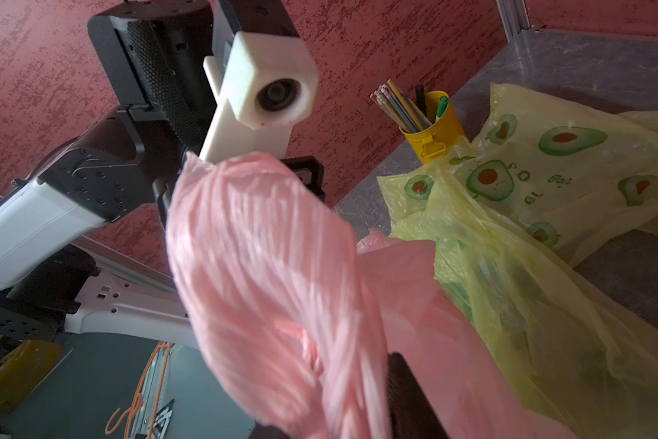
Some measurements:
Test item: indicate whether the translucent pink plastic bag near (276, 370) is located left or right of the gripper.
a: left
b: right
a: left
Test item: indicate whether the pencil cup is located left or right of the gripper.
a: left
b: right
b: right
What distance along the pointing axis separates the jaws from the pencil cup?
a: 41 cm
b: 59 cm
c: 28 cm
a: 41 cm
